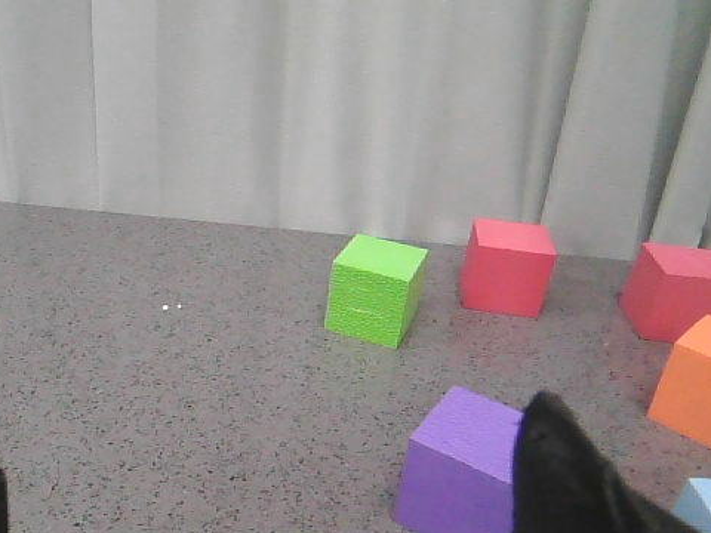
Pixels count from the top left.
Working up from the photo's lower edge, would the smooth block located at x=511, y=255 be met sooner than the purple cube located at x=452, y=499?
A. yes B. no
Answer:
B
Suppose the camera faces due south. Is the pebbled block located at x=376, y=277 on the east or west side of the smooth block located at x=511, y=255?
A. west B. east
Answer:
B
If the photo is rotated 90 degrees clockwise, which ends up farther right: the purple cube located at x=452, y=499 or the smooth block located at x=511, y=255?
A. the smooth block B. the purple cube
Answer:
A
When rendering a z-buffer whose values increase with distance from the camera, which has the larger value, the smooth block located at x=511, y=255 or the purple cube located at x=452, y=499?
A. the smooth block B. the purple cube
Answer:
A
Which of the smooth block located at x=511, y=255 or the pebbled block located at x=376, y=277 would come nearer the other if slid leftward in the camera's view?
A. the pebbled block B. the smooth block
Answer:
B
